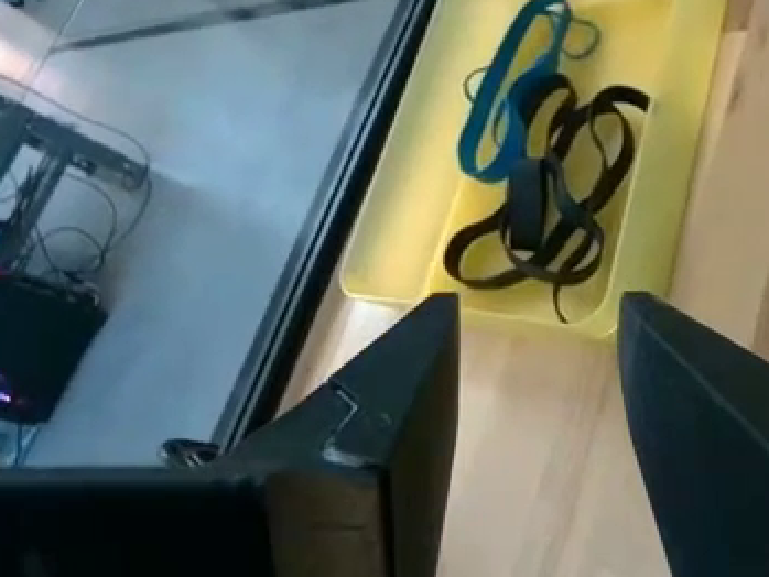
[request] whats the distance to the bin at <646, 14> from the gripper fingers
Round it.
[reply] 39 centimetres.
